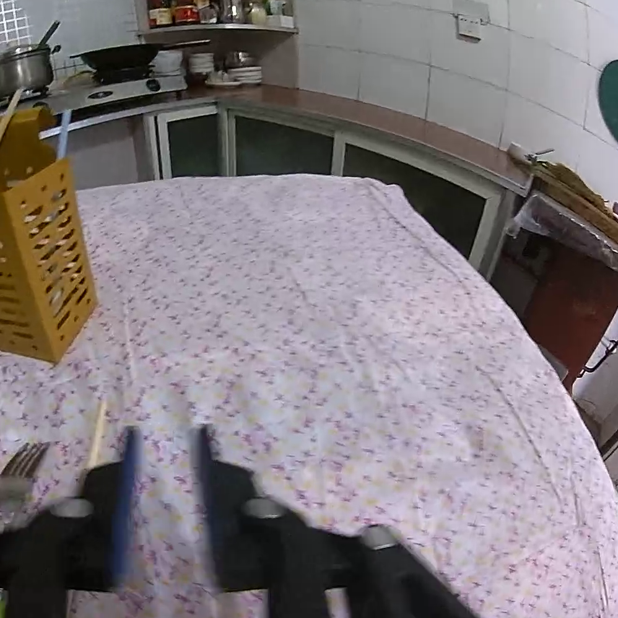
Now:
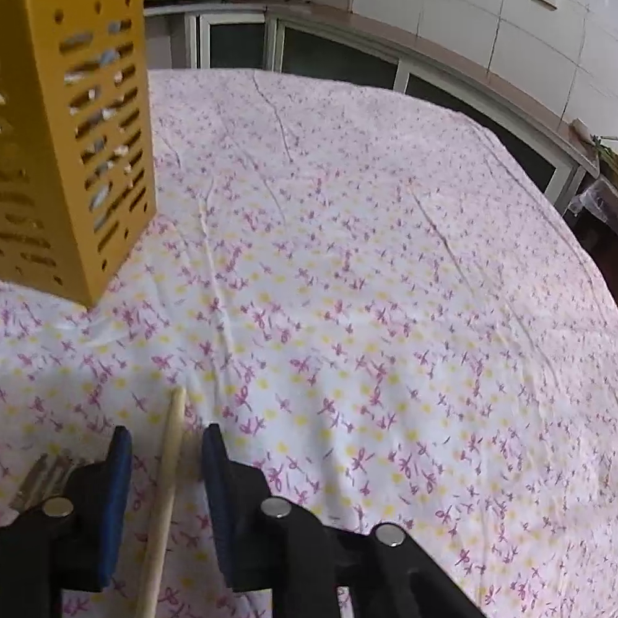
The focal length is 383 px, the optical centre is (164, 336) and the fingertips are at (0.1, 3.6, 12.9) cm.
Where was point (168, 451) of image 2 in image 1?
[96, 434]
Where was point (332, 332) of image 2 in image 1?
[199, 365]
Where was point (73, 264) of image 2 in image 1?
[43, 337]
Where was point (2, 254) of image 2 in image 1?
[1, 333]
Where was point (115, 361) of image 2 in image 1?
[68, 391]
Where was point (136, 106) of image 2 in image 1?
[74, 239]
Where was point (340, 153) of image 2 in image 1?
[233, 243]
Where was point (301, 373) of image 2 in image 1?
[176, 389]
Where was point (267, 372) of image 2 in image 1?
[154, 390]
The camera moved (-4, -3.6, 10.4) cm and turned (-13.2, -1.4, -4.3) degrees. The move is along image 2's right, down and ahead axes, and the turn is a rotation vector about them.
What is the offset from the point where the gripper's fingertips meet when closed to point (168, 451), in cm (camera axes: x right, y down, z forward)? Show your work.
Match in image 1: (96, 434)
Lens distortion: small
Corrected for the turn = (96, 434) rotated by (13.2, 1.4, 4.3) degrees = (104, 339)
Shift in y = 339 - 451 = -112 px
Pixels from centre = 339 - 336 = 3 px
Depth = (focal length * move down - pixels from centre * move ahead) / shift = (383 * (-3.6) - 3 * 10.4) / (-112) = (-1378.8 - 31.2) / (-112) = -1410 / (-112) = 12.6 cm
Right of the camera = (x - centre x) * depth / focal length = (168 - 164) * 12.6 / 383 = 0.1 cm
Down from the camera = (y - centre y) * depth / focal length = (451 - 336) * 12.6 / 383 = 3.8 cm
From the fingertips = (right, down, depth) - fingertips = (0.1, 3.8, 12.6) - (0.1, 3.6, 12.9) = (0.0, 0.2, -0.3) cm
Would closing now pinch that exact spot? yes
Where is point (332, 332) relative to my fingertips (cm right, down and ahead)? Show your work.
Match in image 1: (199, 365)
Lens distortion: too large to triangulate
Estimated depth: about 15.0 cm
Right of the camera: about 7.1 cm
Down from the camera: about -0.1 cm
From the fingertips = (right, down, depth) - fingertips = (7.1, -0.1, 15.0) - (0.1, 3.6, 12.9) = (7.0, -3.7, 2.1) cm
Would closing now pinch that exact spot? no
